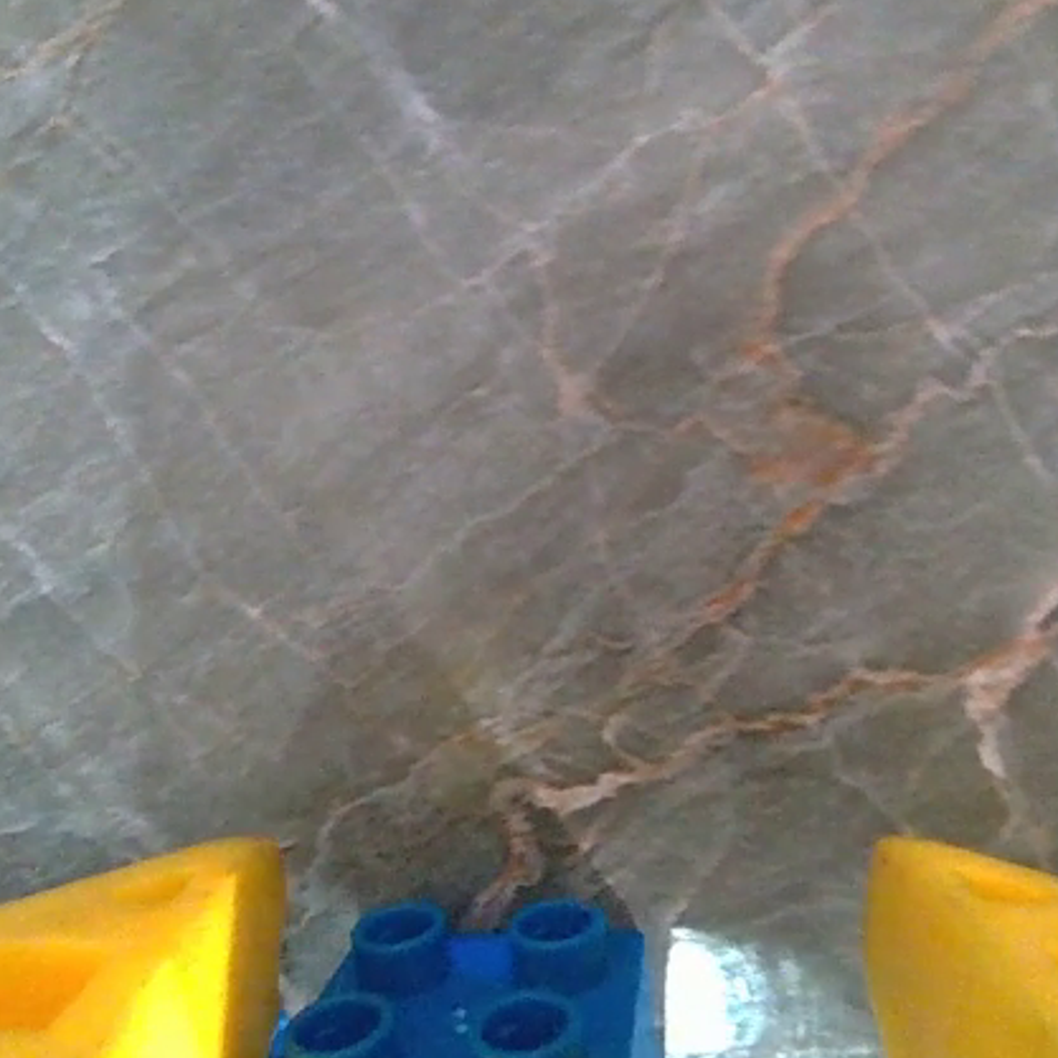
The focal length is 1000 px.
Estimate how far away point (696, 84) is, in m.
0.091
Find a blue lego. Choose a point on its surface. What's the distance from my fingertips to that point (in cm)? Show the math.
Where the fingertips would meet: at (577, 887), depth ~ 9.3 cm
Blue lego: at (521, 1028), depth ~ 8.4 cm
Forward = object depth - fingertip depth = 8.4 - 9.3 = -0.9 cm
Right of the fingertips ~ -0.5 cm
Down from the fingertips ~ 0.9 cm
Total distance = sqrt(forward**2 + right**2 + down**2) = sqrt((-0.9)**2 + (-0.5)**2 + 0.9**2) = 1.4 cm
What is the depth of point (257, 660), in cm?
10.5
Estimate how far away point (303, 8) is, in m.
0.095
